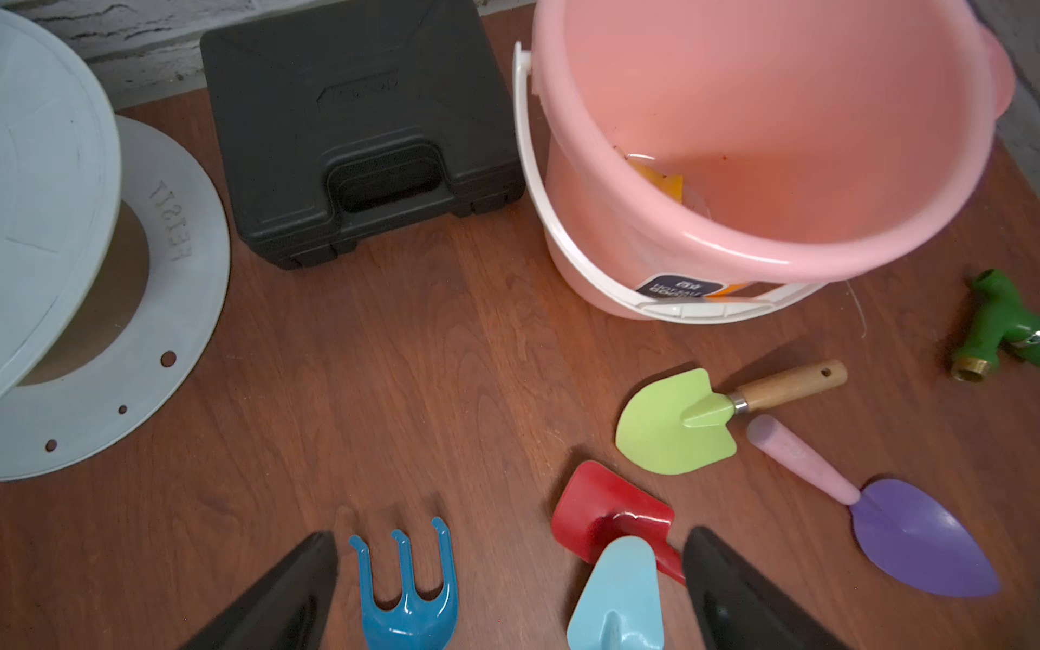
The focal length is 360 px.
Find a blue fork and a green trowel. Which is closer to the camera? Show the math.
Blue fork: at (417, 626), depth ≈ 27.8 cm
Green trowel: at (673, 434), depth ≈ 31.6 cm
Depths: 27.8 < 31.6
Closer: blue fork
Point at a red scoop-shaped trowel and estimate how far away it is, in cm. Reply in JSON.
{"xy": [604, 508], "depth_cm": 29.7}
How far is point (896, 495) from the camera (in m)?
0.31
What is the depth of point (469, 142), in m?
0.29
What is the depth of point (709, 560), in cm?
8.3
